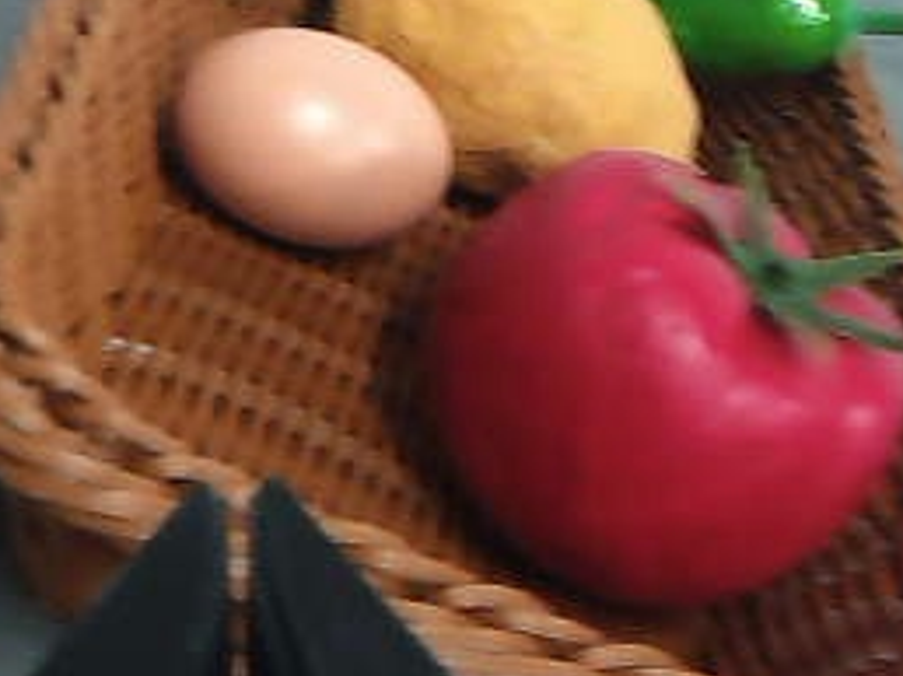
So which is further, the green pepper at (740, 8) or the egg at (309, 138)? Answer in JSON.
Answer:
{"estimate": "green pepper"}
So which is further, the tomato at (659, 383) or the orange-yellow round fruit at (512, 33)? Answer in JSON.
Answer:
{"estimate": "orange-yellow round fruit"}
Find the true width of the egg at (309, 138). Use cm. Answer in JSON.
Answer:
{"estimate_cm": 6.0}
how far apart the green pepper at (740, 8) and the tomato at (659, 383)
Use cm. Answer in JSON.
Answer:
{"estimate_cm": 17.3}
